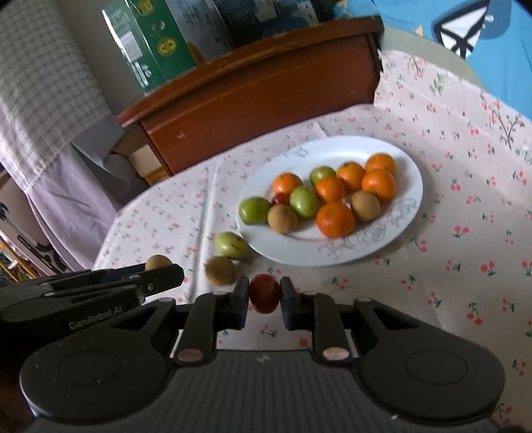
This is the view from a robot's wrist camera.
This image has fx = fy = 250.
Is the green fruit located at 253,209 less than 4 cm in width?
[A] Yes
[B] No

A

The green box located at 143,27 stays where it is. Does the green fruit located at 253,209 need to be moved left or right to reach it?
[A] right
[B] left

B

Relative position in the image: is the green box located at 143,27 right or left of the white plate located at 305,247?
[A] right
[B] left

B

